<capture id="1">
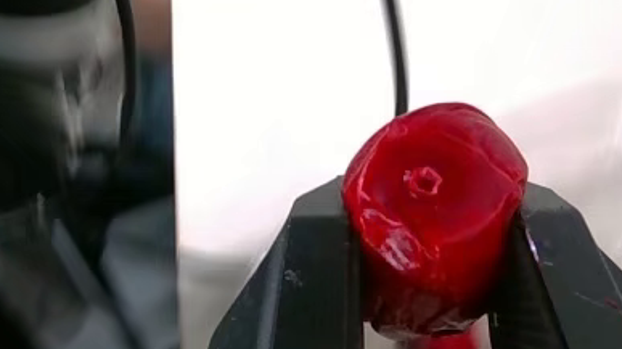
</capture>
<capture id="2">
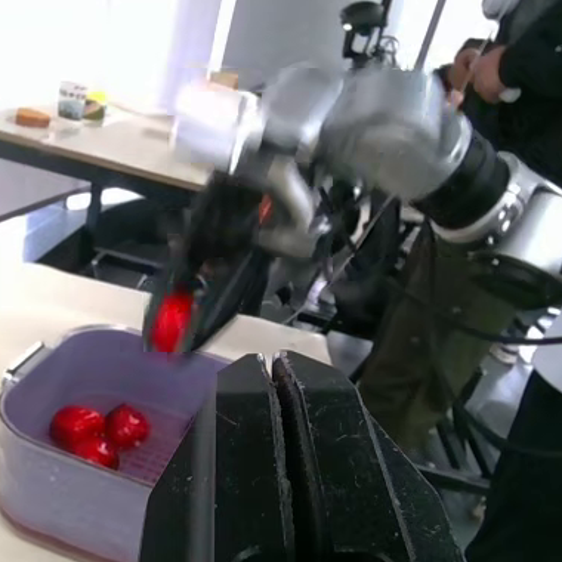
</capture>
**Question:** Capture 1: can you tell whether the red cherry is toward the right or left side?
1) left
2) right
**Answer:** 2

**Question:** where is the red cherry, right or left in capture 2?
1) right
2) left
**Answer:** 2

